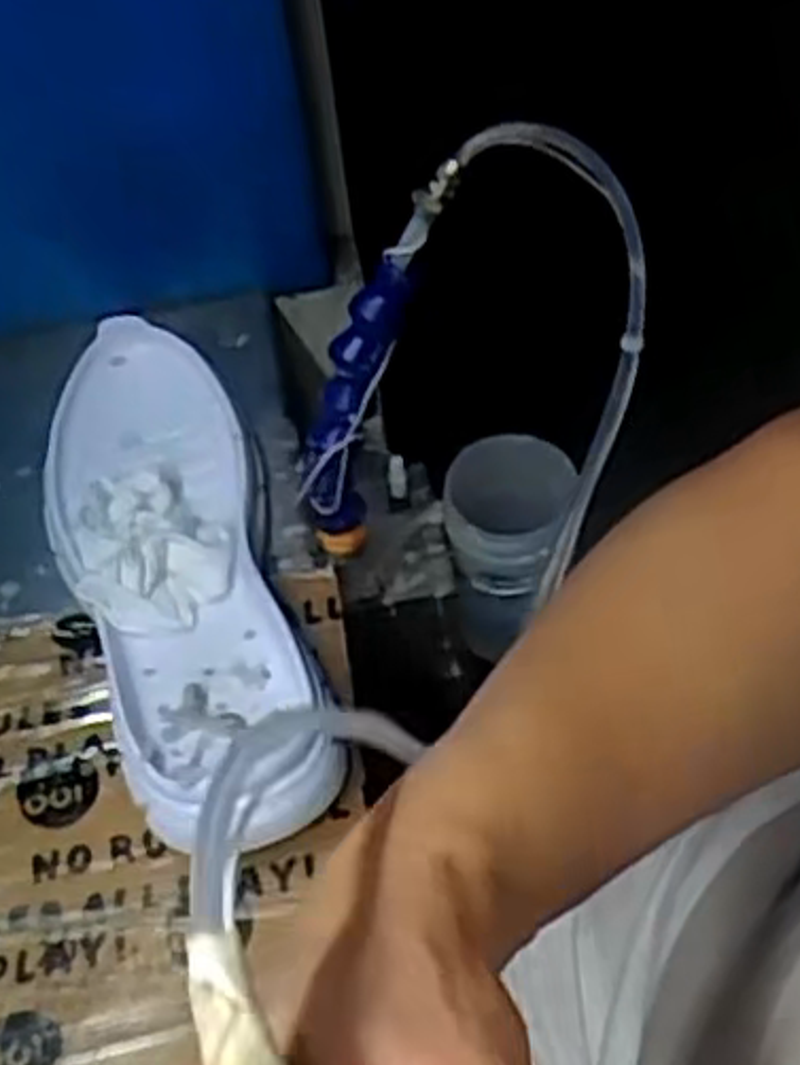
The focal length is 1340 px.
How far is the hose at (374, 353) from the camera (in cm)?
57.5
